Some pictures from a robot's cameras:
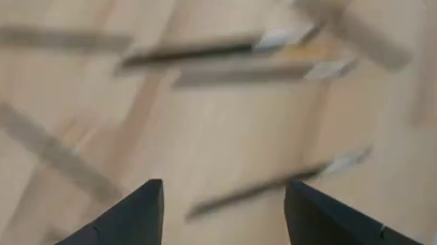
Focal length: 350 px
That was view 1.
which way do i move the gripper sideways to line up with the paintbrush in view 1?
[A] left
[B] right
[B]
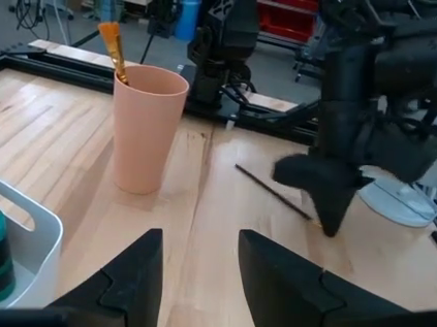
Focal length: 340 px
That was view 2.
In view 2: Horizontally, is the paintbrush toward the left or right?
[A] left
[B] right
[A]
